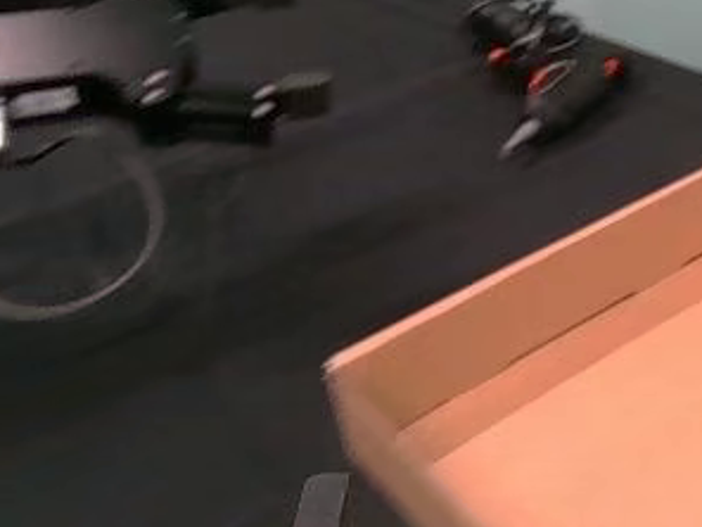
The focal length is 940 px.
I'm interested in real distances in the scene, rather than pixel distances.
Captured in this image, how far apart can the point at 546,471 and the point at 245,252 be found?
0.202 meters

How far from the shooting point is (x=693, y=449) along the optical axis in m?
0.309

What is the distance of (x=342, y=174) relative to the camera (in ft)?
1.674

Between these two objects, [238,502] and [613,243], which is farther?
[613,243]

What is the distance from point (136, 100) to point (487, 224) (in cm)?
17.3

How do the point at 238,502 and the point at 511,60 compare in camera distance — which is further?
the point at 511,60

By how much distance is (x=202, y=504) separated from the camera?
333mm

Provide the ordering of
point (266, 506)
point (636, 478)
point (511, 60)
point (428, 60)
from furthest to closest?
1. point (428, 60)
2. point (511, 60)
3. point (266, 506)
4. point (636, 478)

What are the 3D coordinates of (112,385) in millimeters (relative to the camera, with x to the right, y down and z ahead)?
(-94, 48, 395)

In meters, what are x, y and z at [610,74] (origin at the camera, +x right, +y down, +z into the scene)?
(0.155, -0.113, 0.540)

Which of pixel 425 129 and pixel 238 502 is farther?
pixel 425 129

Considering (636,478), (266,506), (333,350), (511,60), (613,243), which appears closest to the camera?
(636,478)

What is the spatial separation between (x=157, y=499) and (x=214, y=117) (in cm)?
14.3

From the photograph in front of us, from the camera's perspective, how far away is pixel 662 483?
0.300m

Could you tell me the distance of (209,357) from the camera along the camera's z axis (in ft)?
1.311

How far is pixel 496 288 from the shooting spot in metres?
0.339

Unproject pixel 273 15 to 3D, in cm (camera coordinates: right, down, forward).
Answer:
(-6.1, -20.0, 75.1)

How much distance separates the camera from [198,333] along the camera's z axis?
0.413 m

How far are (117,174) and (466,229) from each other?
0.215 m

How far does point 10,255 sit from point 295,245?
147 mm

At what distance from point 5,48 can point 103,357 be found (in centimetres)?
13.2

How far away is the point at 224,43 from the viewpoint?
2.338 ft

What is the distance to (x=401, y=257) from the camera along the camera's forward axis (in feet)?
1.429
